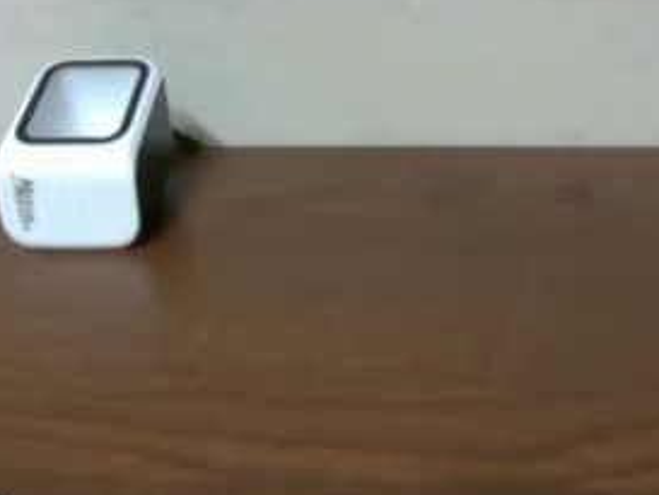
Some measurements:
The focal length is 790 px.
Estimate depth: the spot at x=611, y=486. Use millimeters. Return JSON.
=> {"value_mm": 305}
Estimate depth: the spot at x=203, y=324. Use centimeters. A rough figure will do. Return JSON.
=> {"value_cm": 42}
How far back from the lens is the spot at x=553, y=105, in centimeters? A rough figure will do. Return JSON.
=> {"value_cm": 58}
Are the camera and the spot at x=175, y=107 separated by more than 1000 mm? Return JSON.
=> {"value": false}
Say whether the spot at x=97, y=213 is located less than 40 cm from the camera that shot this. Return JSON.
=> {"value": false}
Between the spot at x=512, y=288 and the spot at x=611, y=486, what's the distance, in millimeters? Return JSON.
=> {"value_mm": 148}
